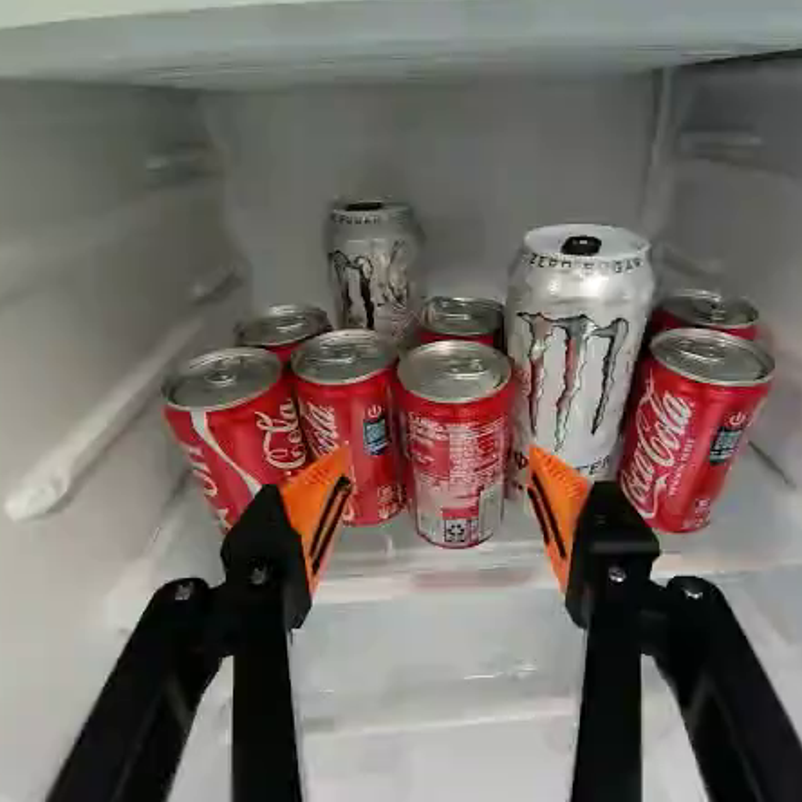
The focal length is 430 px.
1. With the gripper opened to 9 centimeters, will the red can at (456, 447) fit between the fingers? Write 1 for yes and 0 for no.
1
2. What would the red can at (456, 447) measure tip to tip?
10.5 centimeters.
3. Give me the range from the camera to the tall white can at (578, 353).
20.6 centimeters.
